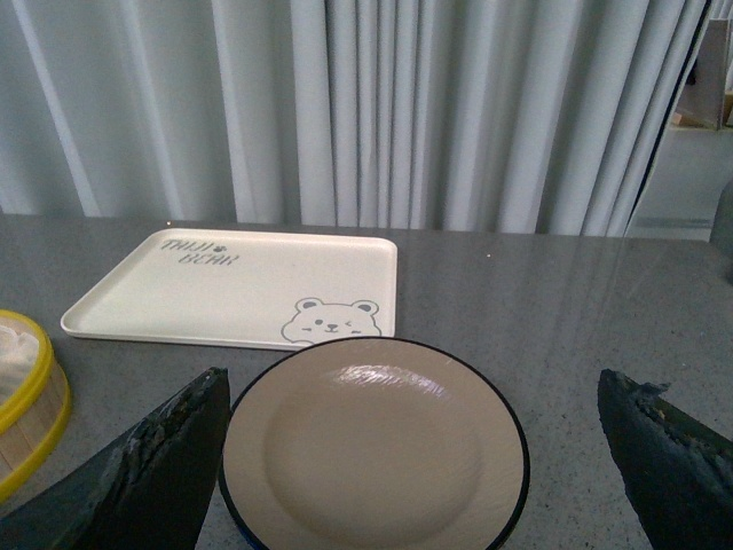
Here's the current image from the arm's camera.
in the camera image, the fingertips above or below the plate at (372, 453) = above
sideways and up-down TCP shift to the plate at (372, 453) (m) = left: 0.00 and down: 0.23
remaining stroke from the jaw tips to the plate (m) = 0.17
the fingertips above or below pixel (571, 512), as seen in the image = above
